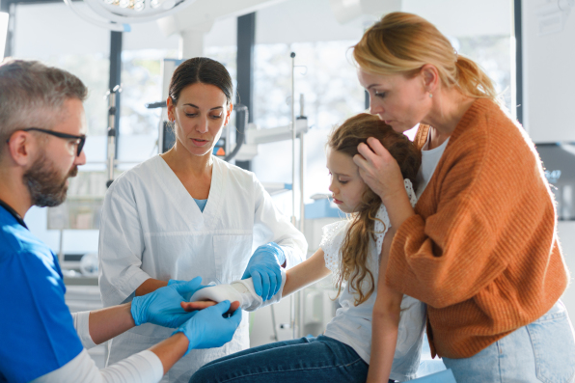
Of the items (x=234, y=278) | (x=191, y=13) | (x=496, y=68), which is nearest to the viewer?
(x=234, y=278)

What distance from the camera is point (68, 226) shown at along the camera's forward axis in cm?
365

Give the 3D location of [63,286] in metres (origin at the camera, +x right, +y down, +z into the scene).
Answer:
(-0.44, 0.18, 0.88)

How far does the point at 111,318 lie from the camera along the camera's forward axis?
118 cm

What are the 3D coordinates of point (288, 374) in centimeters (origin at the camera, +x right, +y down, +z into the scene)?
(0, 43, 105)

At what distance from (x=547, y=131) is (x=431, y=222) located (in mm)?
2100

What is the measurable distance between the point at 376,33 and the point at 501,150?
372mm

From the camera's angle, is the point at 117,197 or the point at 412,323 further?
the point at 117,197

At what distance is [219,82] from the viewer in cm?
143

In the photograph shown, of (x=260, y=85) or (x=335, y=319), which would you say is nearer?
(x=335, y=319)

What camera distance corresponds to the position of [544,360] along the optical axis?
934 mm

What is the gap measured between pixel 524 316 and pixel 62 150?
980 millimetres

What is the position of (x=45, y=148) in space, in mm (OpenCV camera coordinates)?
(-468, -84, 878)

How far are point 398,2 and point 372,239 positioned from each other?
56.1 inches

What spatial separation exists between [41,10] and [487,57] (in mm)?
3918

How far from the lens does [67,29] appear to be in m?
4.13

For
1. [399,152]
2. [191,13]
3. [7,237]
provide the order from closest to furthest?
1. [7,237]
2. [399,152]
3. [191,13]

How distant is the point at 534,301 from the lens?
3.01 feet

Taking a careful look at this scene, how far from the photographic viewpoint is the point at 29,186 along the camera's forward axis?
88 centimetres

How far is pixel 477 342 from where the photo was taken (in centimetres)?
94

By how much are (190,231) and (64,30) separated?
11.8 ft

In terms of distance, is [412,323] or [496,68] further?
[496,68]

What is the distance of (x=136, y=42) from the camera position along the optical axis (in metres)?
4.04
